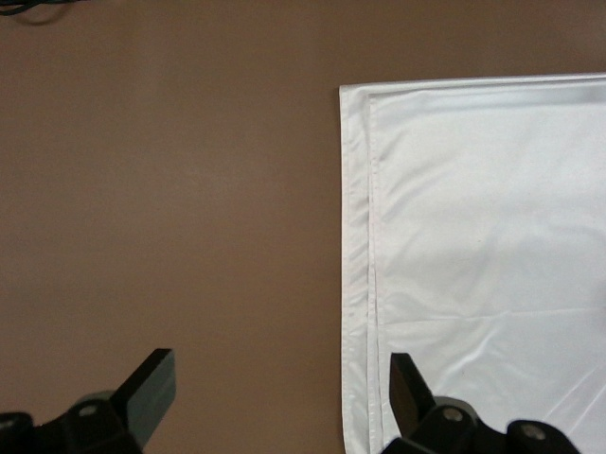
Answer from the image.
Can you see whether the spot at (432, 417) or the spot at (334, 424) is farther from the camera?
spot at (334, 424)
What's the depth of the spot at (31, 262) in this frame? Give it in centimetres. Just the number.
59.5
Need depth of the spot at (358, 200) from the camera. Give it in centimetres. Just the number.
56.5
